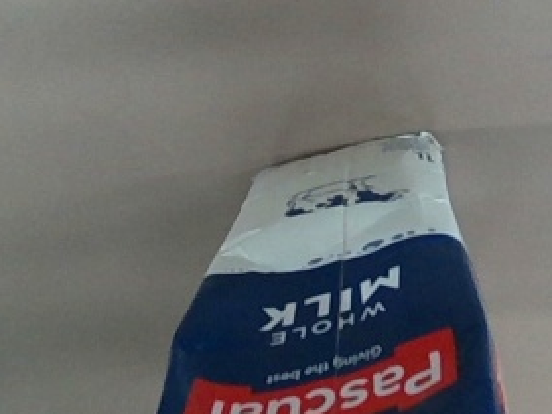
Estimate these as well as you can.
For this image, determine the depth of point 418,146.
Looks like 25.5cm.
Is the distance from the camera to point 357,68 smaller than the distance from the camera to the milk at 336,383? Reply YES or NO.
NO
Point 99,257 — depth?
I'd say 33.6cm.
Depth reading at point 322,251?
I'd say 18.1cm.
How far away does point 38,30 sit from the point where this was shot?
It's roughly 30.1cm from the lens.
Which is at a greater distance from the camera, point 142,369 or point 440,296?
Point 142,369 is further.
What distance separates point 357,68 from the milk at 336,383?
About 17.3cm, straight-line.
